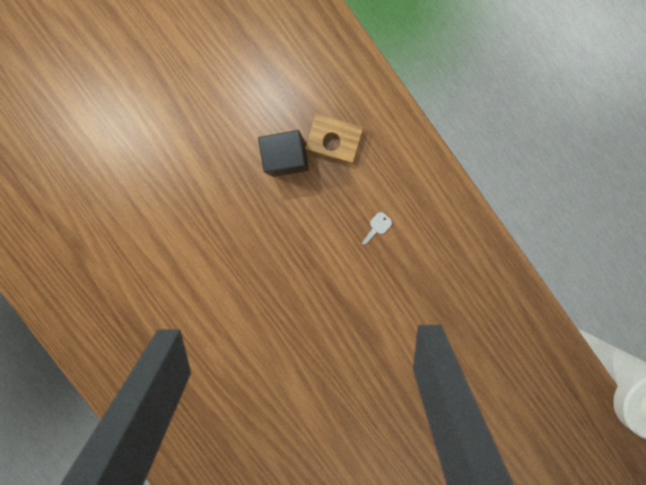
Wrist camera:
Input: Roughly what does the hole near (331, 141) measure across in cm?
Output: ~2.4 centimetres
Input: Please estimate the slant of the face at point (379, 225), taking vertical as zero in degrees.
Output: ~89 deg
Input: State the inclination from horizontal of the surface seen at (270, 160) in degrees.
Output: ~0 deg
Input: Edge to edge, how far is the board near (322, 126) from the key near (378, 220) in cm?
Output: ~7.3 centimetres
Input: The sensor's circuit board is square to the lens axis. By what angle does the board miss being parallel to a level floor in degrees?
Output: ~6 deg
